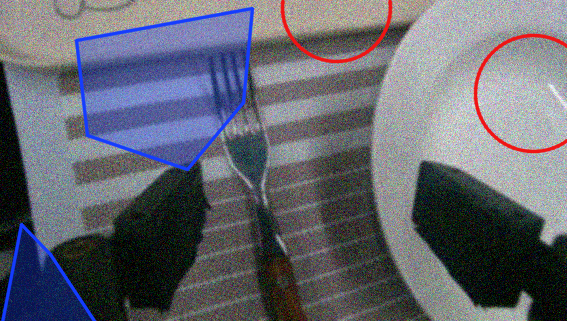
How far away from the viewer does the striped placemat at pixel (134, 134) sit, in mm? Roughly 147 mm.
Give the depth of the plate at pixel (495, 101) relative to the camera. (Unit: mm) Approximately 179 mm.
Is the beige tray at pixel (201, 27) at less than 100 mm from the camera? No
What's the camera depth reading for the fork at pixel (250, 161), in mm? Approximately 154 mm.
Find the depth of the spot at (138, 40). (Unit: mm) It's about 149 mm away.
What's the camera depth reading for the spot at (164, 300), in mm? Maybe 68 mm.
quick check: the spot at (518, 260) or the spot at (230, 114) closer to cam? The spot at (518, 260), it seems.
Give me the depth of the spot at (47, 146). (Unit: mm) The spot at (47, 146) sits about 139 mm away.
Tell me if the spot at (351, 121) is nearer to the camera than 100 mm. No
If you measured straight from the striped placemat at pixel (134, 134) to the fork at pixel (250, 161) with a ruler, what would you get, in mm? About 60 mm.
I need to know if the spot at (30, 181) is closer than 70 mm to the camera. No
